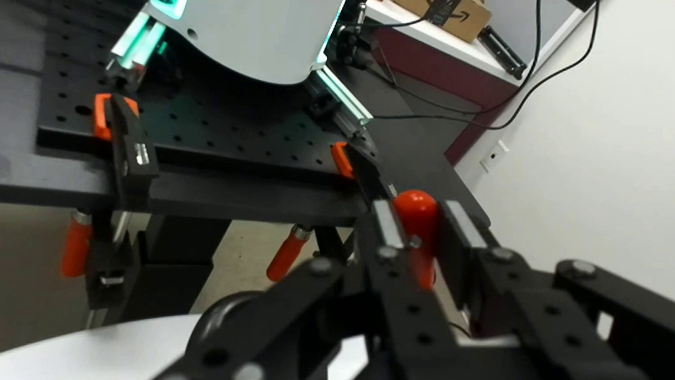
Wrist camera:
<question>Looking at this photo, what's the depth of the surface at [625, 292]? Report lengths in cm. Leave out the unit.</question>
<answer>11.4</answer>
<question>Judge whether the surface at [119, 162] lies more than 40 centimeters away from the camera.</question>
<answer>No.</answer>
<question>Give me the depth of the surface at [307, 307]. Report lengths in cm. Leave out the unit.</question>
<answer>10.3</answer>
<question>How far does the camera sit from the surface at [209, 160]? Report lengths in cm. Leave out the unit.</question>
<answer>34.7</answer>
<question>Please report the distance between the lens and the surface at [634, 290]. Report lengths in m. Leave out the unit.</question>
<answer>0.116</answer>
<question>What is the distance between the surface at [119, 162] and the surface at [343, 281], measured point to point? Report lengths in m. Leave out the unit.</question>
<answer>0.211</answer>
